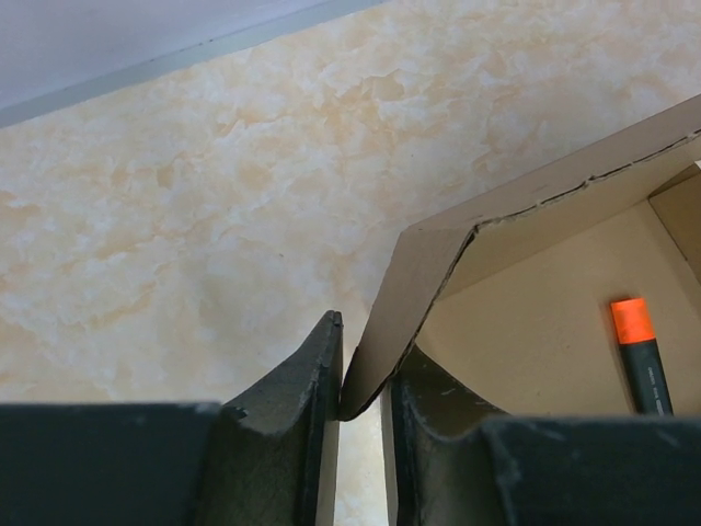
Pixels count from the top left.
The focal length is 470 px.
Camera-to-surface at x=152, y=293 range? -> About 37.6 cm.
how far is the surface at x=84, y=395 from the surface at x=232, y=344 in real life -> About 11.7 cm.
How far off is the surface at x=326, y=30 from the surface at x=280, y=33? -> About 4.1 cm.
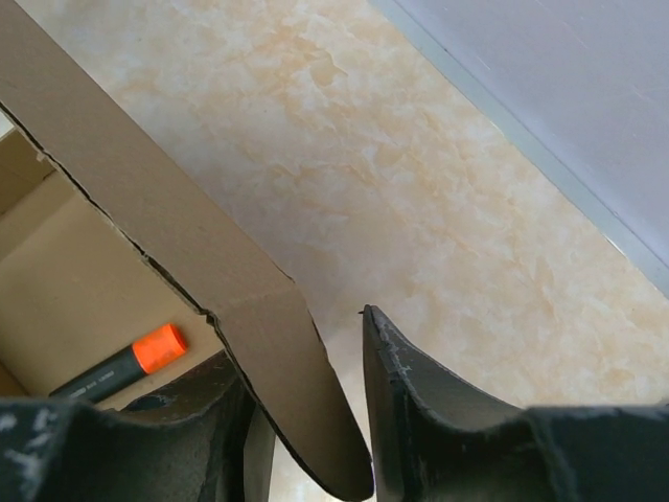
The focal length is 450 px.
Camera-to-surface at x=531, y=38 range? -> About 34.8 cm.
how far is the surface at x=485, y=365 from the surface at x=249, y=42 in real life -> About 35.0 cm.
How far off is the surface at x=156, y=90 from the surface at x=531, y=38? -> About 31.8 cm.
